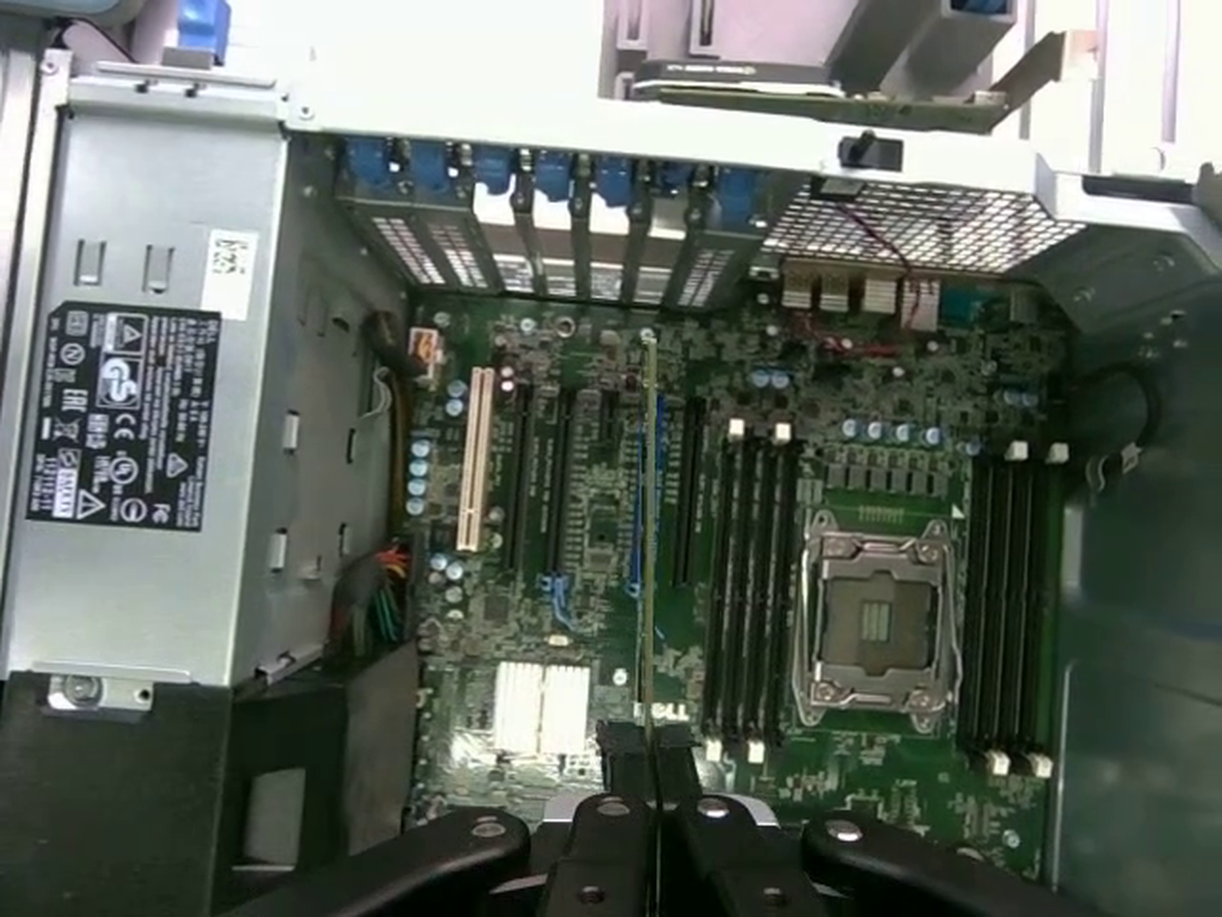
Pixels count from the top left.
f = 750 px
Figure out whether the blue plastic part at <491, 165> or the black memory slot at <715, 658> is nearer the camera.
The blue plastic part
